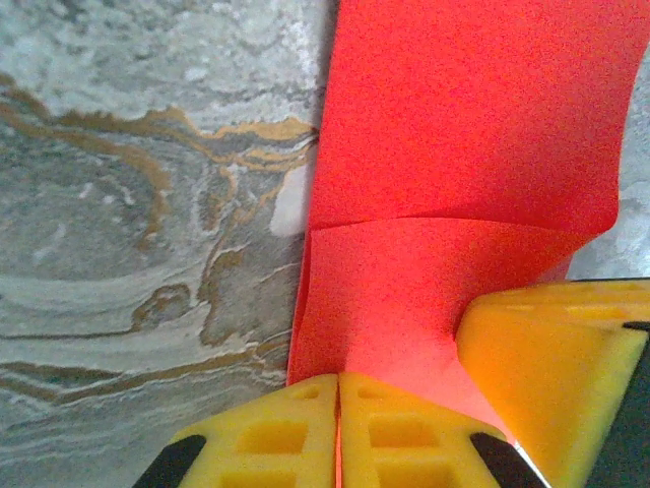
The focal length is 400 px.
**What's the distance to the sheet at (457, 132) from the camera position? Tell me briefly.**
Along the camera's viewing axis, the sheet at (457, 132) is 83 millimetres out.

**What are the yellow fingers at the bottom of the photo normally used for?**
Gripping and holding things

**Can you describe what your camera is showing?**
A folded piece of thin red material lies on a grey, marble-patterned surface, with two yellow gripper fingers together at the bottom and another yellow piece with black parts at the right.

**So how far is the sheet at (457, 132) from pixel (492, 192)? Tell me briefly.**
A straight line from the sheet at (457, 132) to pixel (492, 192) would be 21 millimetres long.

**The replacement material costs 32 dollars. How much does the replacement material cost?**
It costs 32 dollars.

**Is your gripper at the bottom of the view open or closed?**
My gripper is closed, with its two fingertips meeting.

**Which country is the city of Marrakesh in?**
Morocco

